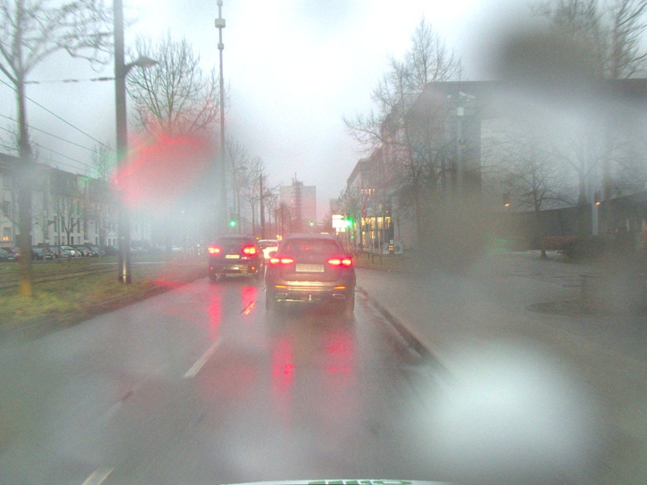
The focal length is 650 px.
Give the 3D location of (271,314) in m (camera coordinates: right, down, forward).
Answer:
(-1.01, 1.33, 12.68)

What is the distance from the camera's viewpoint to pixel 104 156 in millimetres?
52420

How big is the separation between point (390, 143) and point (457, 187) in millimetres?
8819

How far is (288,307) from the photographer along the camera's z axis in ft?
41.5

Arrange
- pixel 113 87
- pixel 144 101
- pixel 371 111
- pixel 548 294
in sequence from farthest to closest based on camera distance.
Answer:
pixel 371 111, pixel 144 101, pixel 113 87, pixel 548 294

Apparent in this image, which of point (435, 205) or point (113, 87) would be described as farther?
point (435, 205)

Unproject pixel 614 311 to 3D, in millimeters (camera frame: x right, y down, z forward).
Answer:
(5467, 1238, 12242)

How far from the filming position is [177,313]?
13.5 metres

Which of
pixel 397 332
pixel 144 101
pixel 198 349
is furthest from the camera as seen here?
pixel 144 101

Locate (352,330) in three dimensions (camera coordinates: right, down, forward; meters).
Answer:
(0.57, 1.61, 12.64)

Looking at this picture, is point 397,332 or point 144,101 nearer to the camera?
point 397,332

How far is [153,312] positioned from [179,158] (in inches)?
533

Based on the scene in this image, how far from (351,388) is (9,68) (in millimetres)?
9145

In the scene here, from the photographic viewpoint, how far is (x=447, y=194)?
30874 mm

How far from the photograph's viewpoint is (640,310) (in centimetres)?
1208

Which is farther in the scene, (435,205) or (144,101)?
(435,205)

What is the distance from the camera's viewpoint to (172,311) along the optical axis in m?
13.8

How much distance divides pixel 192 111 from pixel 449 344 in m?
19.3

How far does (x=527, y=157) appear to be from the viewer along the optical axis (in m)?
30.8

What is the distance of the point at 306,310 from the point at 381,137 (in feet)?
63.7

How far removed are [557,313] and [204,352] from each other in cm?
696

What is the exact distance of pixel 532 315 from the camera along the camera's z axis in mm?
12230

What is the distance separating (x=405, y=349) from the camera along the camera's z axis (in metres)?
12.6
